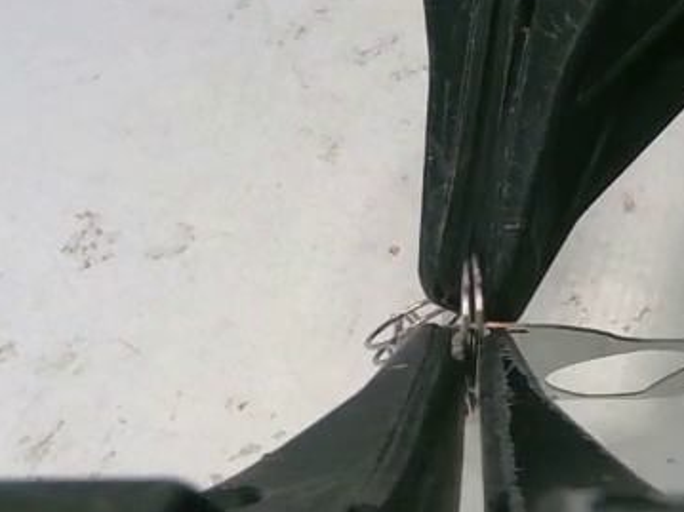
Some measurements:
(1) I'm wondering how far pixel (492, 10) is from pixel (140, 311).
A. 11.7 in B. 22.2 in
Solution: A
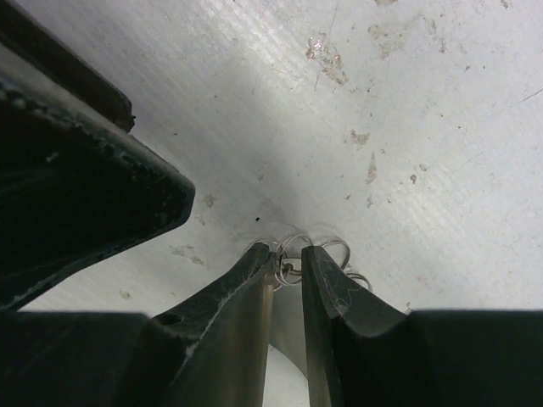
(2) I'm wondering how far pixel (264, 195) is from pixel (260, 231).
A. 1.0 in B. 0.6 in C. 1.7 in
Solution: B
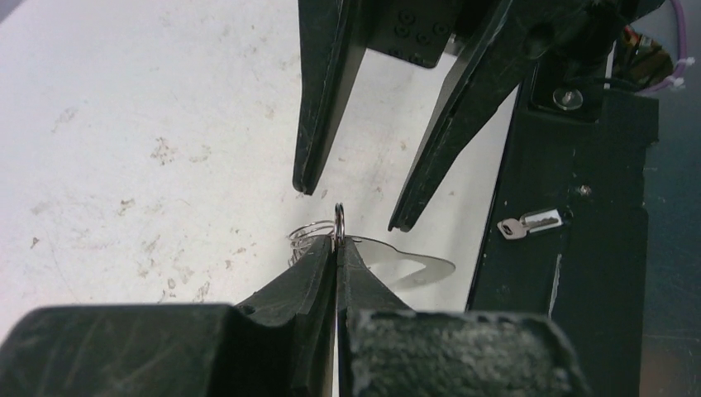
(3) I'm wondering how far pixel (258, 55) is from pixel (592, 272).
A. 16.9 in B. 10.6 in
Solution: A
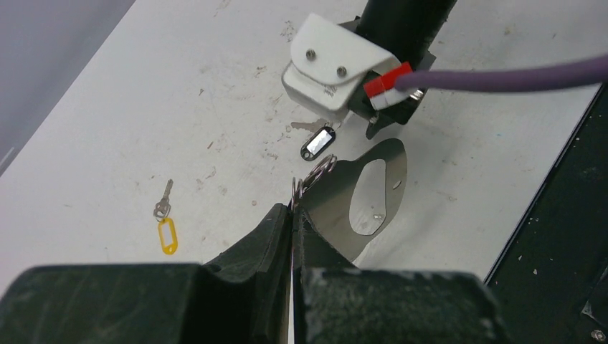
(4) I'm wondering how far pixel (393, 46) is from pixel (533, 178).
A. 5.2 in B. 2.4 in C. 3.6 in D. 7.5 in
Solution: D
